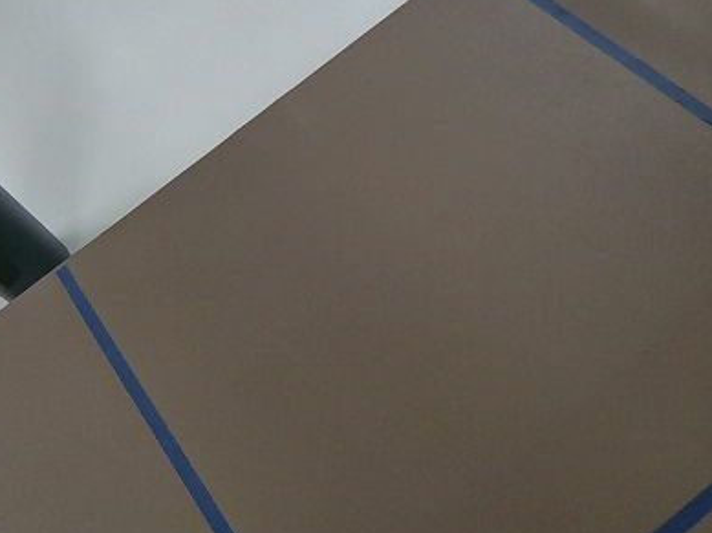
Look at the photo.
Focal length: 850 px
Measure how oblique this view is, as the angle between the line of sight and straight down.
30 deg
